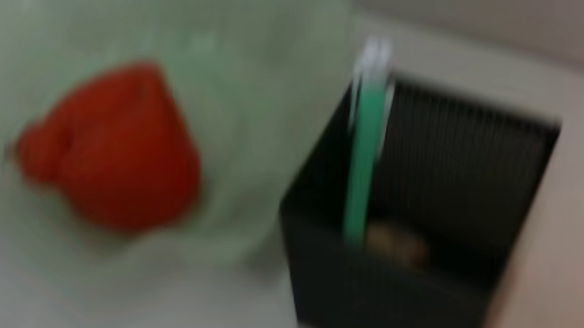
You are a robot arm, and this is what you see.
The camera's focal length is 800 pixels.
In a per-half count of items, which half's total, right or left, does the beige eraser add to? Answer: right
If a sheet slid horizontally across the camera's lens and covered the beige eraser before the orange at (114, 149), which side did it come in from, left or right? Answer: right
